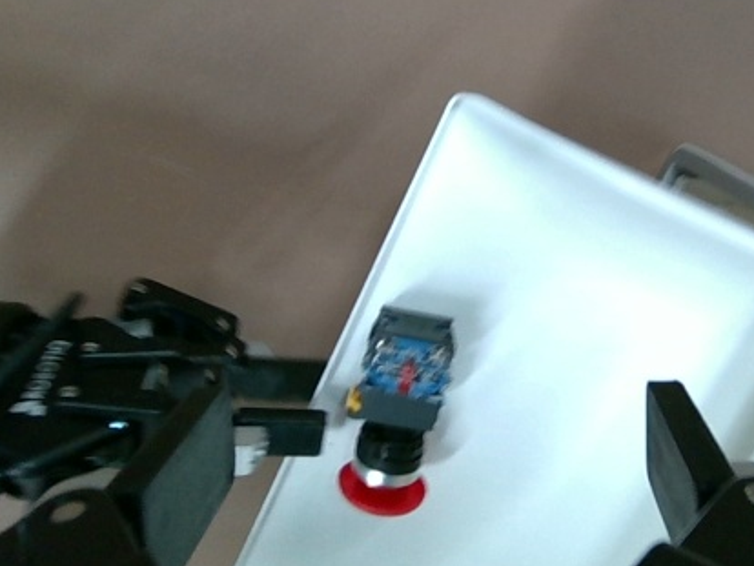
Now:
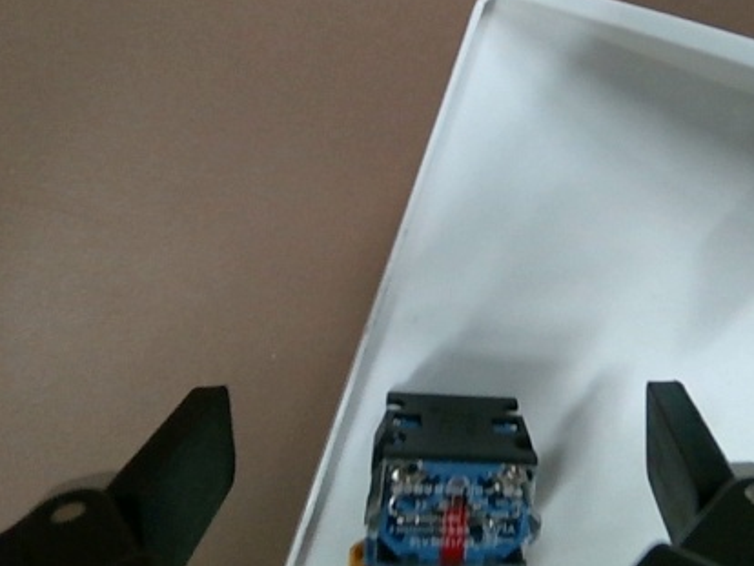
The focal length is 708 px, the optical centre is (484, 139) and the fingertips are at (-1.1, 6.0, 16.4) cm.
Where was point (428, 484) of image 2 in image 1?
[397, 349]
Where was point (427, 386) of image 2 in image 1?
[404, 305]
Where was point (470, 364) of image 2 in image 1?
[429, 296]
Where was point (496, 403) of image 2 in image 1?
[441, 318]
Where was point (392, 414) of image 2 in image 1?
[382, 315]
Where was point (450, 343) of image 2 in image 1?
[418, 283]
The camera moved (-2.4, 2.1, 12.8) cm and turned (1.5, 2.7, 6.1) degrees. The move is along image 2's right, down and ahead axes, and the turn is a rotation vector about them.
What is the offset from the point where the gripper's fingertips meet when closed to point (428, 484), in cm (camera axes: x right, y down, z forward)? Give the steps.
Same point in image 1: (397, 349)
Lens distortion: small
With the camera's turn undone = (397, 349) rotated by (-1.5, -2.7, -6.1) degrees = (386, 381)
Disparity in y = 381 - 484 = -103 px
Pixels from centre = 381 - 139 = 242 px
Depth = (focal length × move down - pixels from centre × move ahead) / disparity = (708 × 2.1 - 242 × 12.8) / (-103) = (1486.8 - 3097.6) / (-103) = -1610.8 / (-103) = 15.6 cm
Right of the camera = (x - centre x) × depth / focal length = (428 - 484) × 15.6 / 708 = -1.2 cm
Down from the camera = (y - centre y) × depth / focal length = (484 - 139) × 15.6 / 708 = 7.6 cm
Offset = (right, down, depth) - fingertips = (-1.2, 7.6, 15.6) - (-1.1, 6.0, 16.4) = (-0.1, 1.6, -0.8) cm
Is that point where the fingertips would close? maybe
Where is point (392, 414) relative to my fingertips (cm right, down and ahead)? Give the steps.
Same point in image 1: (382, 315)
Lens distortion: small
With the camera's turn undone = (382, 315) rotated by (-1.5, -2.7, -6.1) degrees = (368, 348)
Disparity in y = 348 - 414 = -66 px
Pixels from centre = 348 - 139 = 209 px
Depth = (focal length × move down - pixels from centre × move ahead) / disparity = (708 × 2.1 - 209 × 12.8) / (-66) = (1486.8 - 2675.2) / (-66) = -1188.4 / (-66) = 18.0 cm
Right of the camera = (x - centre x) × depth / focal length = (392 - 484) × 18.0 / 708 = -2.3 cm
Down from the camera = (y - centre y) × depth / focal length = (414 - 139) × 18.0 / 708 = 7.0 cm
Offset = (right, down, depth) - fingertips = (-2.3, 7.0, 18.0) - (-1.1, 6.0, 16.4) = (-1.2, 1.0, 1.6) cm
Is that point where the fingertips would close? maybe
